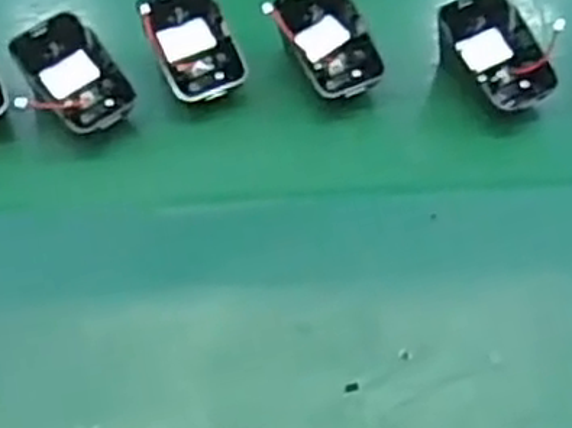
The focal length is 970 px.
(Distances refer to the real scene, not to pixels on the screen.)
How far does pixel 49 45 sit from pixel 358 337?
233 mm

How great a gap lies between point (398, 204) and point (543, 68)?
11.2 centimetres

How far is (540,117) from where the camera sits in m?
0.537

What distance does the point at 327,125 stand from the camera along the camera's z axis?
52.7 centimetres

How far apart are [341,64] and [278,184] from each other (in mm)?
78

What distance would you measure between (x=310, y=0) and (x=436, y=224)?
0.150 m

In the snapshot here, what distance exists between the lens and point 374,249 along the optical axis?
0.473m

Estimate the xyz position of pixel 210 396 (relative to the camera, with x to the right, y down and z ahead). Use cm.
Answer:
(-3.3, 8.0, 43.1)

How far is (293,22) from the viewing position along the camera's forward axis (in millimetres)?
534

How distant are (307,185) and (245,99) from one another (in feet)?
0.209

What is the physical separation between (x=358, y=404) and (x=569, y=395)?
0.092 m

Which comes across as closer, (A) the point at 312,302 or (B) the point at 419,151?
(A) the point at 312,302

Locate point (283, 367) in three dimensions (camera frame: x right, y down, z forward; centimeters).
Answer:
(-0.1, 6.8, 43.7)

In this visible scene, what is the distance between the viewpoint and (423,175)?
510mm

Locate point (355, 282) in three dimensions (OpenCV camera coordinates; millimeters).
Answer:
(33, 32, 462)

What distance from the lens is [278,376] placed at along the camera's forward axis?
436 millimetres

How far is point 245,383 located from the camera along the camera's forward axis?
0.434 meters

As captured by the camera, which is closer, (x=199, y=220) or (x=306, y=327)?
(x=306, y=327)

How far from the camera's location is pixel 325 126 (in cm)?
52.7

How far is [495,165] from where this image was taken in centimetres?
51.8
